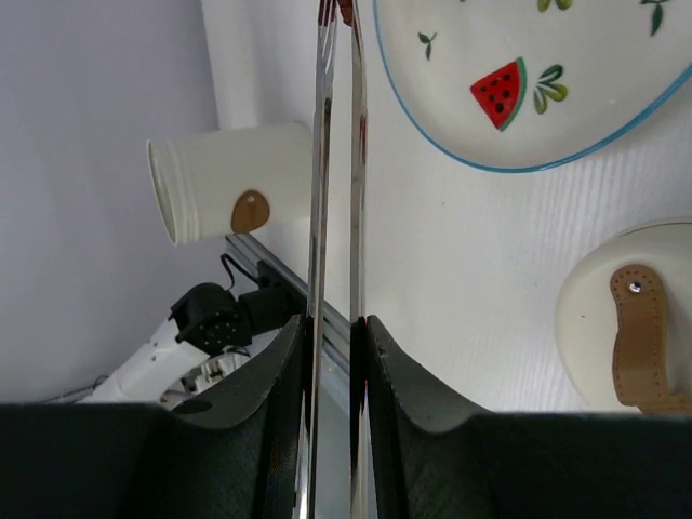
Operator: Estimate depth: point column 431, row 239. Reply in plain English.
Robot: 12.4 in, roughly.
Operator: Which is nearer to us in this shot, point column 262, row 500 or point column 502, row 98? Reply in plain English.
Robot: Point column 262, row 500 is the nearer one.
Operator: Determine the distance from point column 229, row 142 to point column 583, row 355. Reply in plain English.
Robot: My estimate is 13.2 in.
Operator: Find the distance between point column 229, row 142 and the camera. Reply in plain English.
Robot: I'd say 15.6 in.
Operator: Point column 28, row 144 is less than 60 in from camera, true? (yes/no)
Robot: Yes
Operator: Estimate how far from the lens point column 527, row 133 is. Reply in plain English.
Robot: Looks like 8.5 in.
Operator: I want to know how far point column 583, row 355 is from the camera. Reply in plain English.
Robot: Somewhere near 8.0 in.
